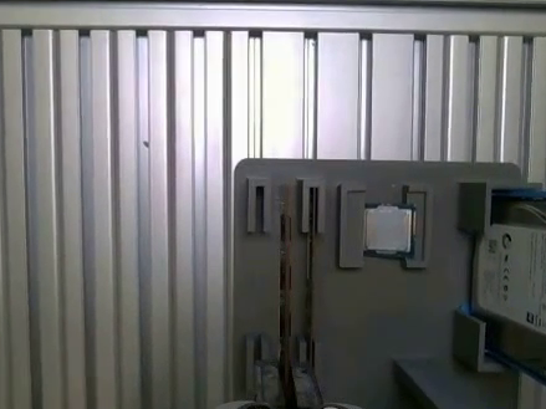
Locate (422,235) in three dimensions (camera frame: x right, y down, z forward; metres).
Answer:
(0.103, 0.022, 0.345)

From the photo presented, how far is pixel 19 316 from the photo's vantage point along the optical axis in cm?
33.8

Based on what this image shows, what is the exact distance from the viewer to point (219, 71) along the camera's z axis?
1.133 ft

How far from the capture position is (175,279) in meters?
0.347

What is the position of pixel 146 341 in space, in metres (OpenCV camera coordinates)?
(-0.092, 0.099, 0.347)

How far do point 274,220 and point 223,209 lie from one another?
3.8 centimetres

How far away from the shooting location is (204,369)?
1.152 feet

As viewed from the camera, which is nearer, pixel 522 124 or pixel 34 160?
pixel 34 160

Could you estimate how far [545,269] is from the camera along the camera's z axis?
277 mm

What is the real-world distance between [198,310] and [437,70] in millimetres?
242

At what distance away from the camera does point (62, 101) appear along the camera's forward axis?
33.6 centimetres

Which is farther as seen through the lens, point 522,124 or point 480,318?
point 522,124

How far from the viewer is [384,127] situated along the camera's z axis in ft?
1.168

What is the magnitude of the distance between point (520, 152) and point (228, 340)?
25.3cm

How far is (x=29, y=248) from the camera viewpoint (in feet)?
1.111

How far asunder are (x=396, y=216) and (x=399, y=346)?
0.095m

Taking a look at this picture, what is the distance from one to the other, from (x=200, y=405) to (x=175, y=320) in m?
0.066

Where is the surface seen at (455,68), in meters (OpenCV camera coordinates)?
(0.130, -0.096, 0.360)

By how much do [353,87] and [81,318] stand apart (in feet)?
0.835

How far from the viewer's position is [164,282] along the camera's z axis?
347 millimetres

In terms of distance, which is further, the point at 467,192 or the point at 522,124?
the point at 522,124
